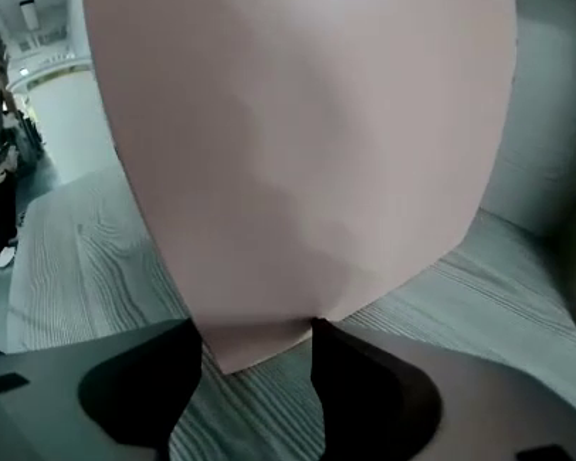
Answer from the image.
What distance is pixel <284, 387> from the camera at in centimetres? Round it. Leave out the unit.
=> 10
How distant is pixel <205, 389> from pixel <165, 281> in centimetres? Round it. Leave out the unit.
=> 8
Depth reading at pixel <261, 392> in centimetres? Round it. Leave out the unit.
=> 9
Estimate the camera's range to pixel <68, 233>. Answer in centimetres. Round it. Leave out the unit.
=> 18
